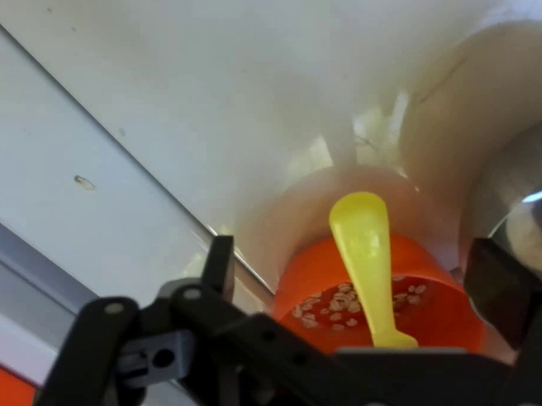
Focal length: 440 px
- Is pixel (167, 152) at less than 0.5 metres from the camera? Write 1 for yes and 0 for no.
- 1
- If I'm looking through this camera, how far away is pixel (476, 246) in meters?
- 0.153 metres.
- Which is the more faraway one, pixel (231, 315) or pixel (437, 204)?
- Pixel (437, 204).
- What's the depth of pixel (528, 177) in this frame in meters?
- 0.165 metres.
